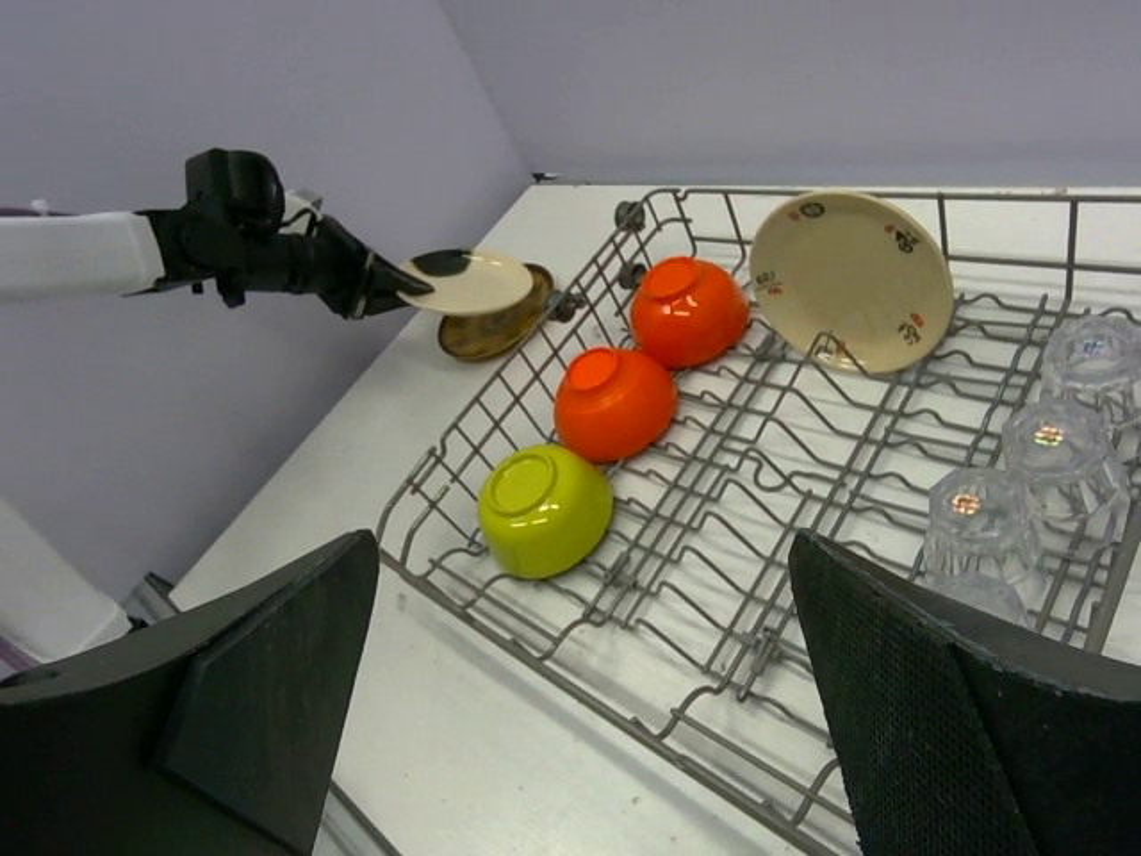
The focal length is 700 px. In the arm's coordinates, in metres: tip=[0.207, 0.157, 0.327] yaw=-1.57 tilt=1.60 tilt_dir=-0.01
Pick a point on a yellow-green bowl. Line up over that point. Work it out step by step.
Yellow-green bowl: pixel (544, 500)
Going straight down, the gripper lands at: (843, 839)
Error right in the picture ~ -0.156 m
Error up in the picture ~ 0.230 m
Picture right, in the arm's axes = (cos(yaw), sin(yaw)) = (cos(-1.57), sin(-1.57)) = (0.001, -1.000)
Picture up, in the arm's axes = (-sin(yaw), cos(yaw)) = (1.000, 0.001)
Move = error right * picture right + error up * picture up = -0.156 * (0.001, -1.000) + 0.230 * (1.000, 0.001) = (0.230, 0.156) m
Goal = tip + move = (0.207, 0.157) + (0.230, 0.156) = (0.437, 0.313) m
Length of the move = sqrt(0.230**2 + 0.156**2) = 0.278 m
Lined up to begin with (within 0.02 m)? 0.278 >= 0.02, so no
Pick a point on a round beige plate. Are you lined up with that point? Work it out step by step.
Round beige plate: pixel (845, 266)
Going straight down, the gripper lands at: (843, 839)
Error right in the picture ~ 0.097 m
Error up in the picture ~ 0.348 m
Picture right, in the arm's axes = (cos(yaw), sin(yaw)) = (cos(-1.57), sin(-1.57)) = (0.001, -1.000)
Picture up, in the arm's axes = (-sin(yaw), cos(yaw)) = (1.000, 0.001)
Move = error right * picture right + error up * picture up = 0.097 * (0.001, -1.000) + 0.348 * (1.000, 0.001) = (0.348, -0.097) m
Goal = tip + move = (0.207, 0.157) + (0.348, -0.097) = (0.555, 0.060) m
Length of the move = sqrt(0.348**2 + (-0.097)**2) = 0.361 m
Lined up (within 0.02 m)? 0.361 >= 0.02, so no
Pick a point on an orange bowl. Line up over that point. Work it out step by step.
Orange bowl: pixel (615, 400)
Going straight down, the gripper lands at: (843, 839)
Error right in the picture ~ -0.098 m
Error up in the picture ~ 0.316 m
Picture right, in the arm's axes = (cos(yaw), sin(yaw)) = (cos(-1.57), sin(-1.57)) = (0.001, -1.000)
Picture up, in the arm's axes = (-sin(yaw), cos(yaw)) = (1.000, 0.001)
Move = error right * picture right + error up * picture up = -0.098 * (0.001, -1.000) + 0.316 * (1.000, 0.001) = (0.316, 0.098) m
Goal = tip + move = (0.207, 0.157) + (0.316, 0.098) = (0.523, 0.255) m
Length of the move = sqrt(0.316**2 + 0.098**2) = 0.331 m
Lined up to begin with (within 0.02 m)? 0.331 >= 0.02, so no
